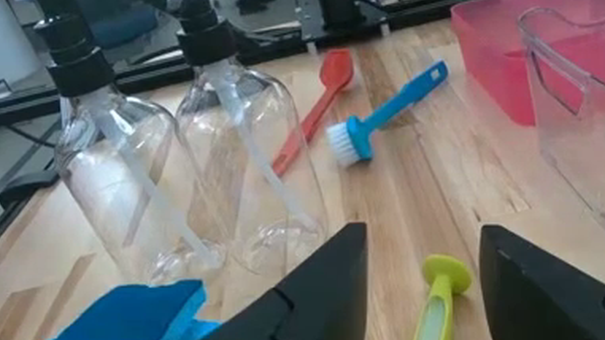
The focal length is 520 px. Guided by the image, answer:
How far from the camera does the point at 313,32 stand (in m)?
0.748

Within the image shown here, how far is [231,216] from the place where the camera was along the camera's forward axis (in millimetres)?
359

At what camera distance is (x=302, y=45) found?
752mm

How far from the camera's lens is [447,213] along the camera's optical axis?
1.203 feet

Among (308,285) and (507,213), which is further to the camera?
(507,213)

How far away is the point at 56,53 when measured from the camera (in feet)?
0.968

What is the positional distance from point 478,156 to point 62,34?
1.010 ft

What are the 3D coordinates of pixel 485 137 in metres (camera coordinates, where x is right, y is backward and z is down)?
(0.162, -0.436, -0.029)

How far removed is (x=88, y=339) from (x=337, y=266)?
0.955ft

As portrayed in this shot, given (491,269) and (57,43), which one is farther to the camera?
(57,43)

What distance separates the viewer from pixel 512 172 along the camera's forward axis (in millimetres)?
386

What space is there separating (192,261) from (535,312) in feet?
1.009

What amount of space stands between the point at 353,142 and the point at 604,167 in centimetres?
20.1

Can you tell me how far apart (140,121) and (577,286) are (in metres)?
0.288

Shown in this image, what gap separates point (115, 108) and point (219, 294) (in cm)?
13.3

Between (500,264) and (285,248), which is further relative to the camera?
(285,248)

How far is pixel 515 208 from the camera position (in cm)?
35.1

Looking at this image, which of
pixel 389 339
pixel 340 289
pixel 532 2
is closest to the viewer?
pixel 340 289

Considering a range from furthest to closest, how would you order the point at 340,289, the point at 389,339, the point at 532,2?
the point at 532,2, the point at 389,339, the point at 340,289

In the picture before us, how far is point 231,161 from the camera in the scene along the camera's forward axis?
0.338 m

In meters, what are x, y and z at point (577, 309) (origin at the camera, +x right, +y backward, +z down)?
(0.036, -0.064, 0.018)

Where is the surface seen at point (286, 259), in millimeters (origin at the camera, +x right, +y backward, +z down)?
(-9, -352, 60)

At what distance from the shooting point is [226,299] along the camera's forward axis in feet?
1.117
